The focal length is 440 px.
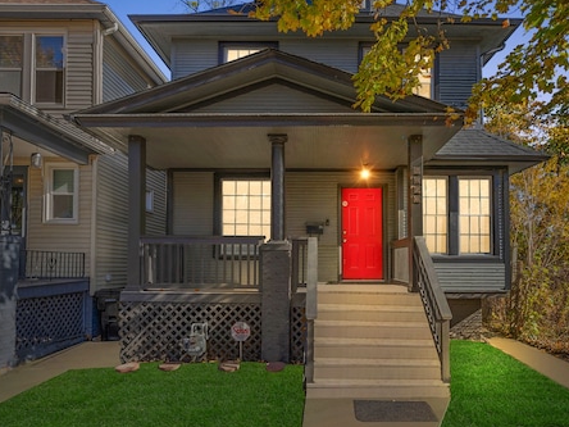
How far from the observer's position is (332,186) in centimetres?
1040

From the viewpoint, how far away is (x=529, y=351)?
8.14 meters

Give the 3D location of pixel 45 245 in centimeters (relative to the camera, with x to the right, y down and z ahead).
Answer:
(-545, 76, 1074)

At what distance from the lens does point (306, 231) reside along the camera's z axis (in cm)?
1029

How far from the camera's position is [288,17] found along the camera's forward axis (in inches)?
209

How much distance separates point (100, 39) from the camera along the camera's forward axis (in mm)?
11288

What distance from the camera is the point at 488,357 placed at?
7.63 m

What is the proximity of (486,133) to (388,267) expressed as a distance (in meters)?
4.11

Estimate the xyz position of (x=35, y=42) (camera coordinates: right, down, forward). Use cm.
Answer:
(-593, -407, 1147)

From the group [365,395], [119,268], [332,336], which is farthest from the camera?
[119,268]

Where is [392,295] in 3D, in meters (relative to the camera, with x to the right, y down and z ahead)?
(1.83, 1.38, 7.23)

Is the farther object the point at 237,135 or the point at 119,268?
the point at 119,268

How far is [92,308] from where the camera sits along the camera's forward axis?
10.5m

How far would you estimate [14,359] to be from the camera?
25.6 feet

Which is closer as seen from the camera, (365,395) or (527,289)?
(365,395)

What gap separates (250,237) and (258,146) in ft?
6.87

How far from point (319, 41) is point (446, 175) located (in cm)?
441

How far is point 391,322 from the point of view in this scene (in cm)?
684

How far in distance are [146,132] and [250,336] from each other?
13.2ft

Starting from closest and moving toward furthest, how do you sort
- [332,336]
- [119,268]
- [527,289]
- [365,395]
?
1. [365,395]
2. [332,336]
3. [527,289]
4. [119,268]

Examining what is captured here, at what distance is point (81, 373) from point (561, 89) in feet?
26.4

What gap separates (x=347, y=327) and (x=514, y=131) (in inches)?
494

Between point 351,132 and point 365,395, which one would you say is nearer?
point 365,395
